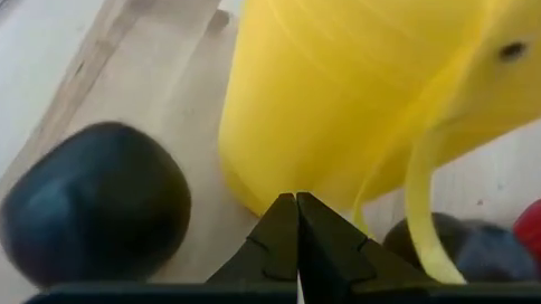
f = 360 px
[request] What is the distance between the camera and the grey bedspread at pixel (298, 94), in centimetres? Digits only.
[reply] Not in frame.
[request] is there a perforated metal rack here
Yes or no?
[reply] No.
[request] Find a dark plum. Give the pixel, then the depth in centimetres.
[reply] (95, 205), 9.9 centimetres
